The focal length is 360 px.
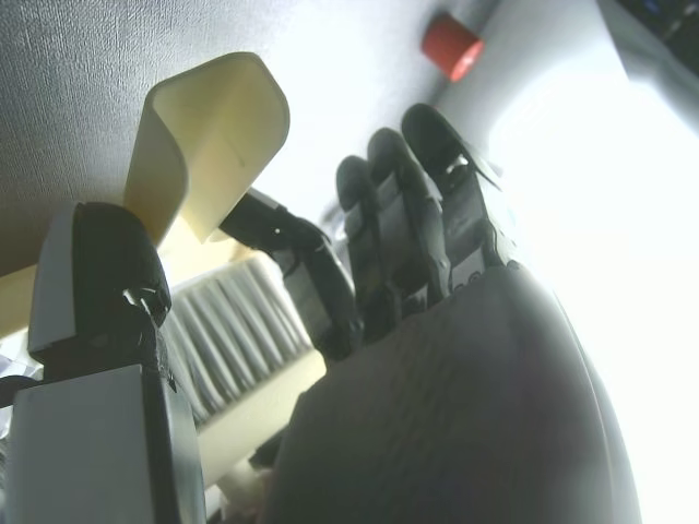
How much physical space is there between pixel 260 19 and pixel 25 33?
0.252 ft

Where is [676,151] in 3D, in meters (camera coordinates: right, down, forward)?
(0.214, -0.090, 0.250)

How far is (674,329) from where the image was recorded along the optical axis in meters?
0.334

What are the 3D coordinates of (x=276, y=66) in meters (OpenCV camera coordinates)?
(-0.044, -0.097, 0.163)

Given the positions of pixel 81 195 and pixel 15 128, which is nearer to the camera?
pixel 15 128

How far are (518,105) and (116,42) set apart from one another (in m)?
0.284

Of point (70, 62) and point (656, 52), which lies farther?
point (656, 52)

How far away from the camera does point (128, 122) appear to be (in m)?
0.128

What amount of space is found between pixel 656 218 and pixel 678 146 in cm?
6.0

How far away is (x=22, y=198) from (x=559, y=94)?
0.321 m

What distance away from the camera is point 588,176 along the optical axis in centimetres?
29.5

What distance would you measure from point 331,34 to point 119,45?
9.9 centimetres

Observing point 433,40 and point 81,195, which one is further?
point 433,40

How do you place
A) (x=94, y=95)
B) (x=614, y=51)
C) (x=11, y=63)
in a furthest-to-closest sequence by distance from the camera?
(x=614, y=51) → (x=94, y=95) → (x=11, y=63)

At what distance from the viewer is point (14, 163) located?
0.108 meters

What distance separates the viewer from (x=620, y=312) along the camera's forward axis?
357mm

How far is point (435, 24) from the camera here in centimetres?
23.3

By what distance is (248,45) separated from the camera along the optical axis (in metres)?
0.142

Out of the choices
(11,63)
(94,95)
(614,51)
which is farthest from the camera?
(614,51)

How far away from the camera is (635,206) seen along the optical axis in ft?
0.948

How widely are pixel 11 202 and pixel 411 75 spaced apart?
0.248 m

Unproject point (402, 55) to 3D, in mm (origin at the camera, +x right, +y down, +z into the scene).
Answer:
(19, -148, 237)

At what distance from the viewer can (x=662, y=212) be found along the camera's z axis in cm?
27.9
